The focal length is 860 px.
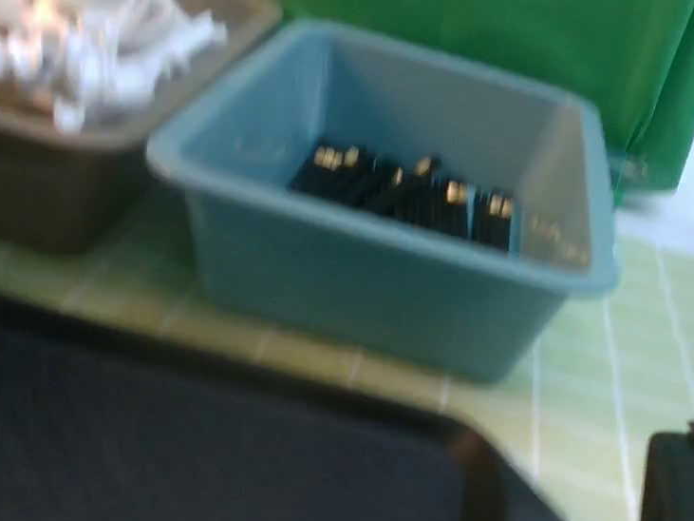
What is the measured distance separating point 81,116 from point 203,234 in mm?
80

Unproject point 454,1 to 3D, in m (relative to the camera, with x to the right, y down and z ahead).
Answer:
(0.079, -0.192, 0.635)

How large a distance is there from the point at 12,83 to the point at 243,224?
0.121m

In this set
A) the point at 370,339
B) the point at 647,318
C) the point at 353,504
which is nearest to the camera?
the point at 353,504

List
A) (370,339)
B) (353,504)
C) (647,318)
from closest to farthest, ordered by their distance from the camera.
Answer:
1. (353,504)
2. (370,339)
3. (647,318)

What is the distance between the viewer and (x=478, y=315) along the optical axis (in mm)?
407

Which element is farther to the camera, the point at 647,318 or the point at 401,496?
the point at 647,318

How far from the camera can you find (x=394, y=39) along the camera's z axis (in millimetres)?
659

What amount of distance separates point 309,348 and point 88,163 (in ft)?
0.449

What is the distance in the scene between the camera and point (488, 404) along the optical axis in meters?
0.435

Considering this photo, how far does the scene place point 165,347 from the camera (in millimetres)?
407

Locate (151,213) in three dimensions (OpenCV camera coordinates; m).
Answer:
(-0.114, -0.028, 0.528)

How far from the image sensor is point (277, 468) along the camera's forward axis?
0.364 metres

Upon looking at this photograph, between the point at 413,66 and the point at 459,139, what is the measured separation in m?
0.064

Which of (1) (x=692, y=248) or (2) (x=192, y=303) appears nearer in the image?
(2) (x=192, y=303)

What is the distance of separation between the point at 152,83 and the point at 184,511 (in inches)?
9.90

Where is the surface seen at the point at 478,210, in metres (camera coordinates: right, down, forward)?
(0.093, -0.036, 0.606)

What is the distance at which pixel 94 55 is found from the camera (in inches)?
17.40

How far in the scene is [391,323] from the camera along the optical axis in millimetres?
428

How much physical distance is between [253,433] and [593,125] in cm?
33.0

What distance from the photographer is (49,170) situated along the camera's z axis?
432 millimetres

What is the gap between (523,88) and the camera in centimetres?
61.7

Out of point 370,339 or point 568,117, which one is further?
point 568,117
